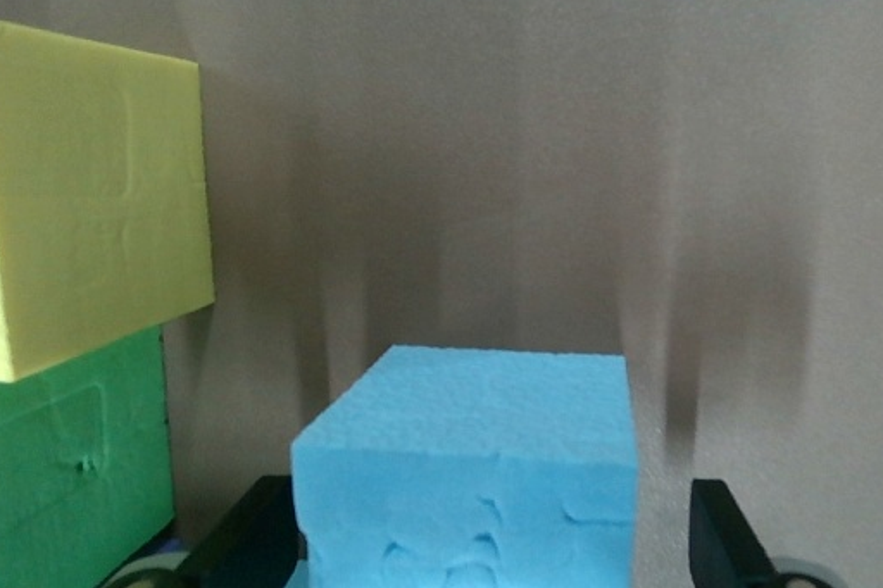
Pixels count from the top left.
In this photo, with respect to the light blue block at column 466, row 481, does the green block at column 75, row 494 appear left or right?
Left
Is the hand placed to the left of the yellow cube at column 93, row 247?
Nope
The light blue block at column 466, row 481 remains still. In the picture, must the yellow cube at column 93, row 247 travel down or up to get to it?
Down
